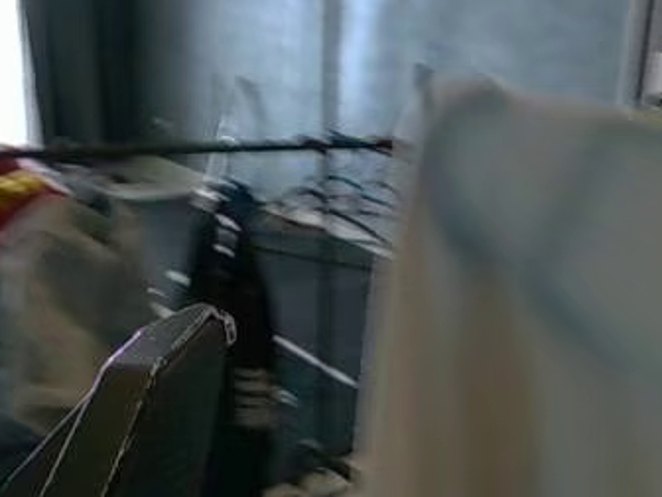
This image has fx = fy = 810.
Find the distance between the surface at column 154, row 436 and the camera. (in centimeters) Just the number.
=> 8.2
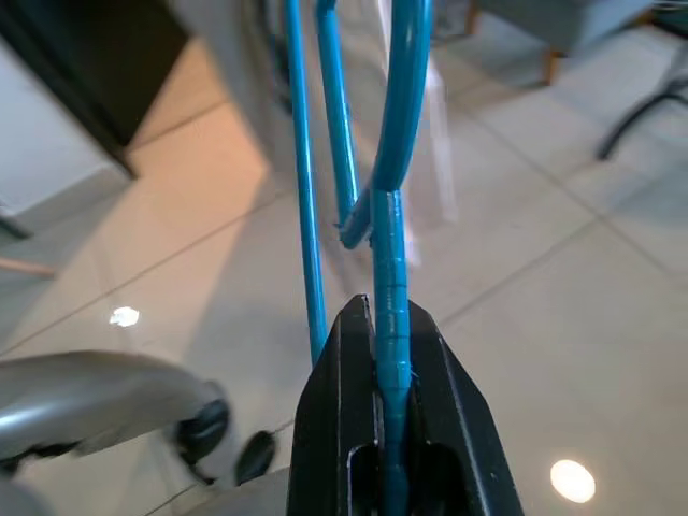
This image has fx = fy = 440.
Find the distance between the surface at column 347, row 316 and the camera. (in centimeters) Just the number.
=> 8.7
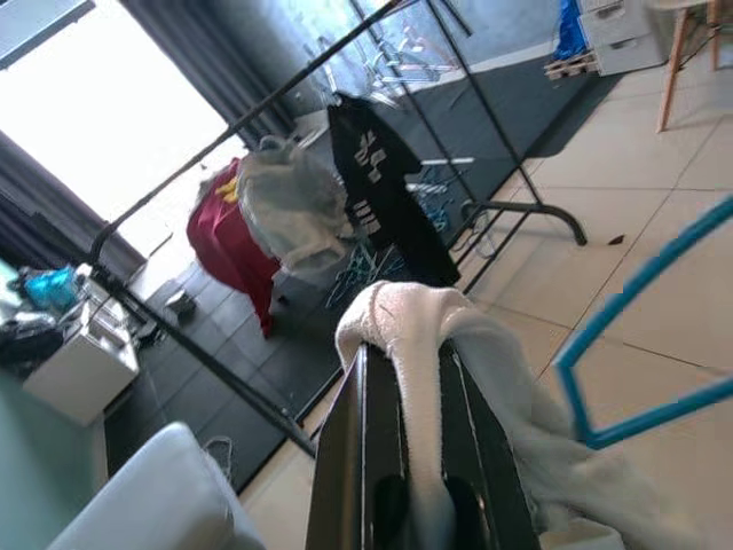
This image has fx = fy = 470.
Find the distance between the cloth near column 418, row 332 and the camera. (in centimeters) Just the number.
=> 8.8
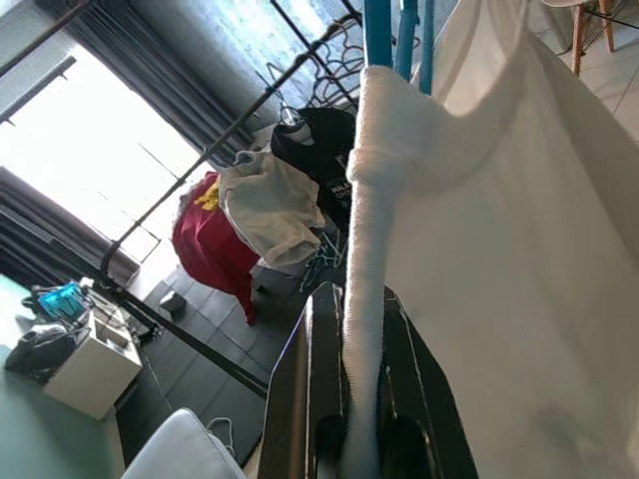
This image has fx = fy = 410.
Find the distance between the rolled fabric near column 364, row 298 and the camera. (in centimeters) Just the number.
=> 7.5
